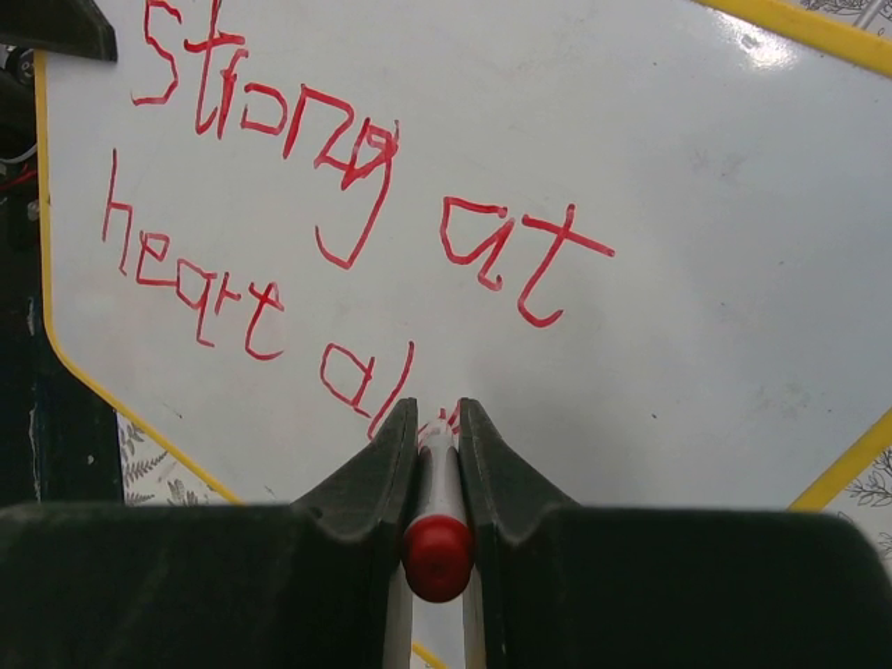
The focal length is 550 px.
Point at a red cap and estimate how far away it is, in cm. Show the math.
Position in the image: (438, 542)
Opposite edges: (438, 514), (438, 601)
Apparent size = 601 − 514 = 87 px
Actual size ≈ 1.2 cm
Depth = focal length × actual size ÷ apparent size = 550 × 1.2 ÷ 87 = 7.6 cm
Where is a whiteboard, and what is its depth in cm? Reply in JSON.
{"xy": [600, 219], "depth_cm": 15.7}
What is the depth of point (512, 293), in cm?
17.6
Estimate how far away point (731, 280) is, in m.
0.146
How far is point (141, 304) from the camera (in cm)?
26.5
